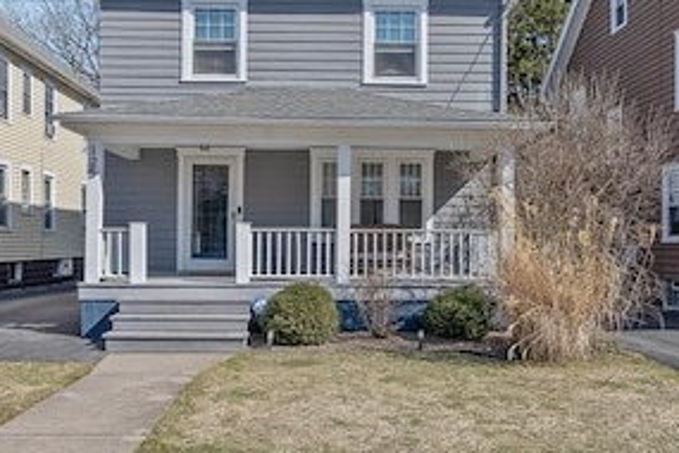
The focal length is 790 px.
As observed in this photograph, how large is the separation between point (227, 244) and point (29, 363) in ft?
17.8

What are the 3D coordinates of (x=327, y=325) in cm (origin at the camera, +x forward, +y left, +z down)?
(1202, 18, 151)

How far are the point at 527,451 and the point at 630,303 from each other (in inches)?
206

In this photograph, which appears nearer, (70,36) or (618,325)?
(618,325)

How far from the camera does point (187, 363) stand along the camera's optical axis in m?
10.5

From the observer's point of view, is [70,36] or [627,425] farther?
[70,36]

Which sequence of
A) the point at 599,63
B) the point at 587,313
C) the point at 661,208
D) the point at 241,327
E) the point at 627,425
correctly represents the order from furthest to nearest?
the point at 599,63 > the point at 661,208 > the point at 241,327 > the point at 587,313 > the point at 627,425

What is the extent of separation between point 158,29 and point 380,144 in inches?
199

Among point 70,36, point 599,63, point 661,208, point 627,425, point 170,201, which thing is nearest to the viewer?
point 627,425

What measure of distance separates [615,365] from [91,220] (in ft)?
26.9

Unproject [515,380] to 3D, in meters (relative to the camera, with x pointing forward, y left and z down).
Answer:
(8.94, -1.99, 1.74)

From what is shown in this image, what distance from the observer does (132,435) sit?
6.69 m

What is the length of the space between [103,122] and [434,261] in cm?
596

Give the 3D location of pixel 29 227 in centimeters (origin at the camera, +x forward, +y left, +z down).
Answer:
(2331, 917, 4)

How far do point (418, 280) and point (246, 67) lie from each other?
5409 millimetres

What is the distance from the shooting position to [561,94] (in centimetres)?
1708

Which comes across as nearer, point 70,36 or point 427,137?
point 427,137

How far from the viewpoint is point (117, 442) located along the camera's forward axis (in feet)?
21.2

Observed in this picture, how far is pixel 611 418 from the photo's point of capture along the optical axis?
23.4 feet

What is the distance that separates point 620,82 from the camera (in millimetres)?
20539

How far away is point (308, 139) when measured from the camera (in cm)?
1312

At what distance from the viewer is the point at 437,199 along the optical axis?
50.4ft

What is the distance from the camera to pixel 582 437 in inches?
256
